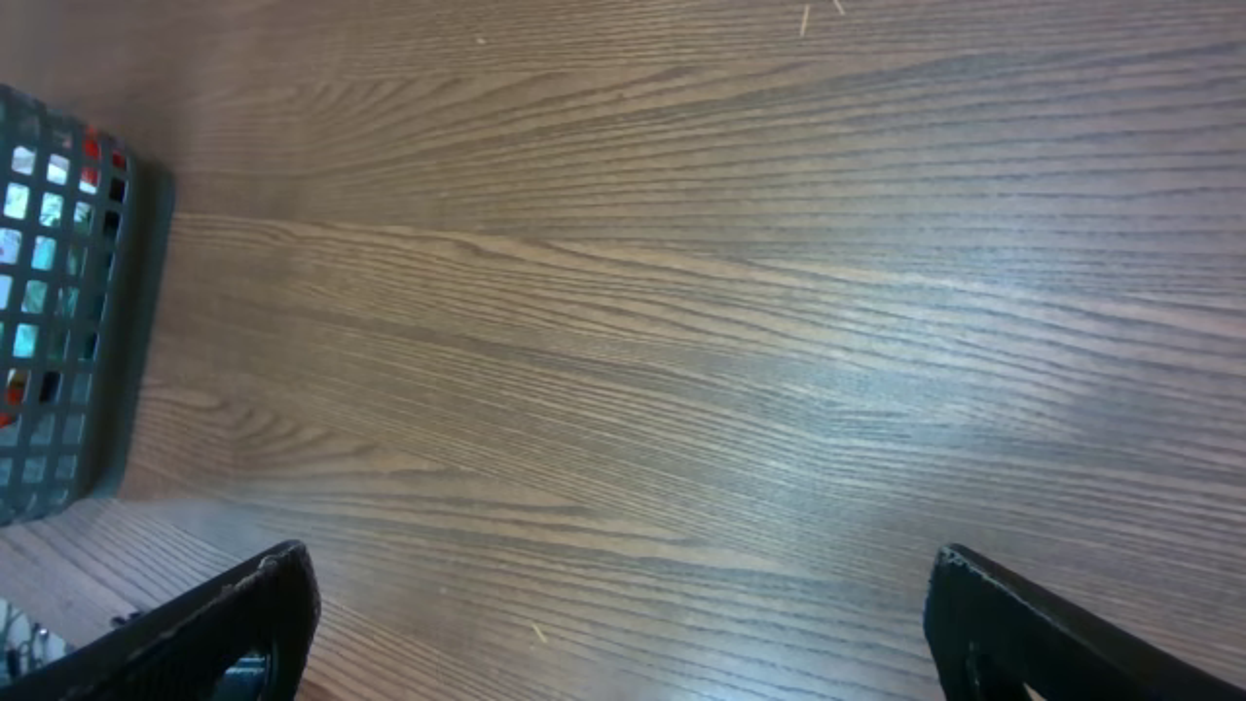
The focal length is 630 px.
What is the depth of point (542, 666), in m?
0.392
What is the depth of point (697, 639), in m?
0.354
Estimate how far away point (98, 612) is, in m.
0.589
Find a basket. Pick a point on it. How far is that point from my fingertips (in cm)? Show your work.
Where the fingertips would meet: at (615, 579), depth ≈ 9.5 cm
Basket: at (88, 195), depth ≈ 53.1 cm
Forward = object depth - fingertip depth = 53.1 - 9.5 = 43.6 cm
Right of the fingertips ≈ -44.8 cm
Down from the fingertips ≈ -16.4 cm
Straight-line distance = √(forward² + right² + down²) = √(43.6² + (-44.8)² + (-16.4)²) = 64.6 cm
